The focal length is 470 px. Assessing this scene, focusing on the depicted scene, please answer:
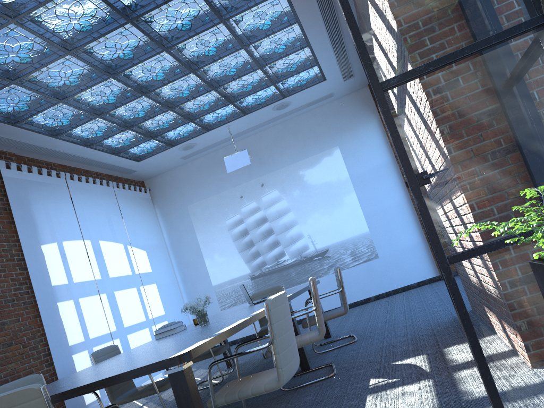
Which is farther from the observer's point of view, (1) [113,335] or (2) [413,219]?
(2) [413,219]

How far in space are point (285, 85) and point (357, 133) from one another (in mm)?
2095

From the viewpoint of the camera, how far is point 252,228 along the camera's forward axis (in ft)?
32.1

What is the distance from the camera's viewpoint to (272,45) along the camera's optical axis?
641cm

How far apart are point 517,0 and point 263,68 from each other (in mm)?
5269

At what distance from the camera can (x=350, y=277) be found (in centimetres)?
924

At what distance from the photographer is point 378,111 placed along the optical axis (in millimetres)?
9095

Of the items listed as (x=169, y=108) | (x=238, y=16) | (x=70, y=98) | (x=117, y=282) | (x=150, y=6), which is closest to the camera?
(x=150, y=6)

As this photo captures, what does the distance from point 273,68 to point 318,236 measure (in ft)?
11.8

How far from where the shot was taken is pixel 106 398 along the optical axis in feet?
22.4

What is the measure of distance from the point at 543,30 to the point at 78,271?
6850 millimetres

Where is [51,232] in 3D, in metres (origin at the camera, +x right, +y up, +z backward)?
(-3.26, -0.15, -6.96)

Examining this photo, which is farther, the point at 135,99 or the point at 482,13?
the point at 135,99

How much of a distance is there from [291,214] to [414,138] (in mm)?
7482

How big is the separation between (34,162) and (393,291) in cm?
665

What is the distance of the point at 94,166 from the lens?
8.49 meters

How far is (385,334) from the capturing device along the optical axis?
5.47 m

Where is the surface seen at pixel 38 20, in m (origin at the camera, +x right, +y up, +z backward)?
(-2.19, 1.90, -4.41)

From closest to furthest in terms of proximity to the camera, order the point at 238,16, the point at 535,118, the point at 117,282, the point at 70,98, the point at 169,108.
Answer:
the point at 535,118
the point at 238,16
the point at 70,98
the point at 169,108
the point at 117,282

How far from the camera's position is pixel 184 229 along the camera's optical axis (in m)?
10.2

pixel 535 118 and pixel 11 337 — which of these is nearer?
pixel 535 118

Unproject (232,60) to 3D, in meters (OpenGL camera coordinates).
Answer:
(-0.54, 2.21, -6.44)

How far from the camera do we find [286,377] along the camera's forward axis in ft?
10.1
